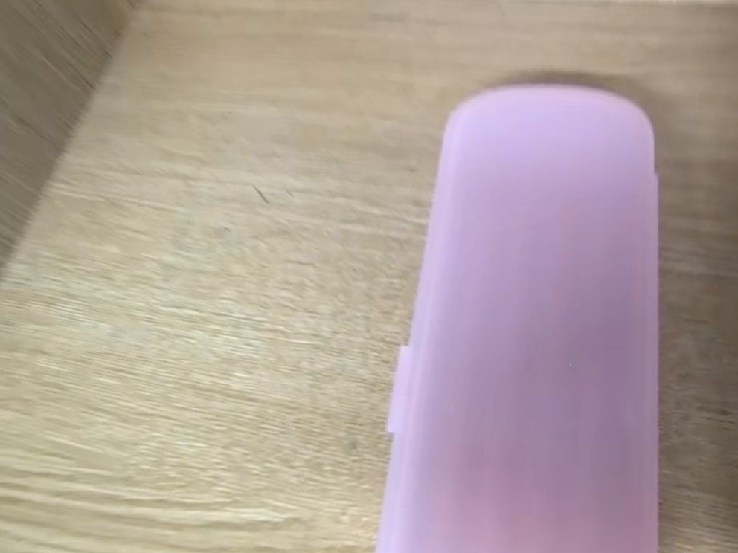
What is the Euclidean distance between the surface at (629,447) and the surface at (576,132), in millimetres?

99 mm

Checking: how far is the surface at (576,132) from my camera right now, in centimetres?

16.4 cm

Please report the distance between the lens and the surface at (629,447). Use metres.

0.121 m

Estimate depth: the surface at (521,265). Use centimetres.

15.3 cm

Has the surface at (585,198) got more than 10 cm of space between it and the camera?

Yes

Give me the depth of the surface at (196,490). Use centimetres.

17.9 cm

